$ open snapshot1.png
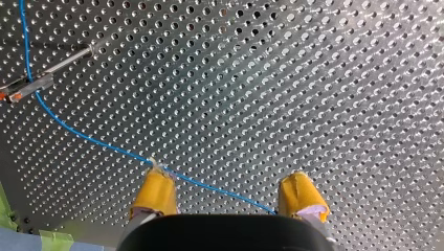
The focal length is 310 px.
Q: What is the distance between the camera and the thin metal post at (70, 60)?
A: 37.8 cm
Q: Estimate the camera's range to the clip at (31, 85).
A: 30.1 cm
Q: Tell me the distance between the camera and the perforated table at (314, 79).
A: 39.4 cm
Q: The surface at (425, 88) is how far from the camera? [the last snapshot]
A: 38.0 cm
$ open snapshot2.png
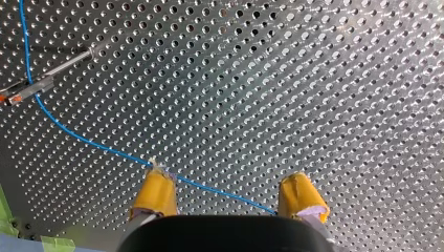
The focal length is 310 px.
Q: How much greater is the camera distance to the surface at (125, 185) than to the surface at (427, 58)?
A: 15.7 cm
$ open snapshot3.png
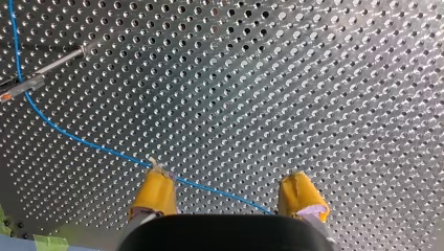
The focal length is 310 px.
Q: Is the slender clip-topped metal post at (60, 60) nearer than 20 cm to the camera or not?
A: no
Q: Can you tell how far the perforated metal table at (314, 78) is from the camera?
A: 39.6 cm
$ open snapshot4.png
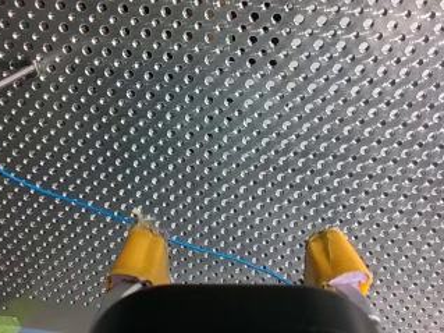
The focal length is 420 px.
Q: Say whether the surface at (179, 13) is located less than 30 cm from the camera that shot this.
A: no
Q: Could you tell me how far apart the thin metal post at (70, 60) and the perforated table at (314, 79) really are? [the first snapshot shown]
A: 29.7 cm
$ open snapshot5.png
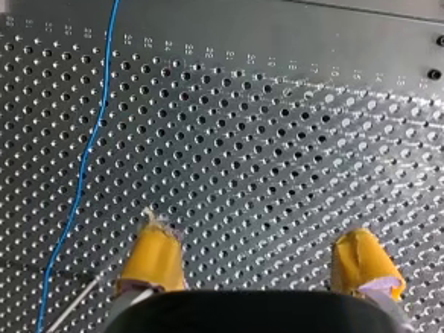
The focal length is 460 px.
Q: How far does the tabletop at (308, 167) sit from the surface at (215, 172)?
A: 9.3 cm
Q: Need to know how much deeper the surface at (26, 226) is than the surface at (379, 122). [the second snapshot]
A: 20.2 cm
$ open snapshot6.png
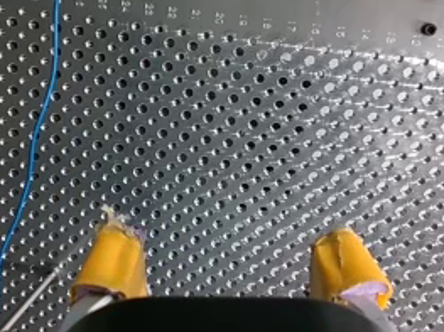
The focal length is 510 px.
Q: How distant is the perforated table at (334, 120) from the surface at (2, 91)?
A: 29.7 cm
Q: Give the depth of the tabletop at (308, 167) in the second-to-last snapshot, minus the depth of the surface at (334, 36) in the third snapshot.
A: 7.8 cm
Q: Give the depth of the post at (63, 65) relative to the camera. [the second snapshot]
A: 36.6 cm
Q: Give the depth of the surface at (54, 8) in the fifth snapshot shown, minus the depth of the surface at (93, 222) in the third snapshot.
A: -12.0 cm
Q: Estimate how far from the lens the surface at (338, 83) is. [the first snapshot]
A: 39.2 cm
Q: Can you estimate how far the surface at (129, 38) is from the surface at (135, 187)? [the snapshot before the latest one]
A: 14.9 cm
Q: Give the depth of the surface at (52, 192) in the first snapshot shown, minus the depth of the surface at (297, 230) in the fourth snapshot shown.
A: 9.3 cm
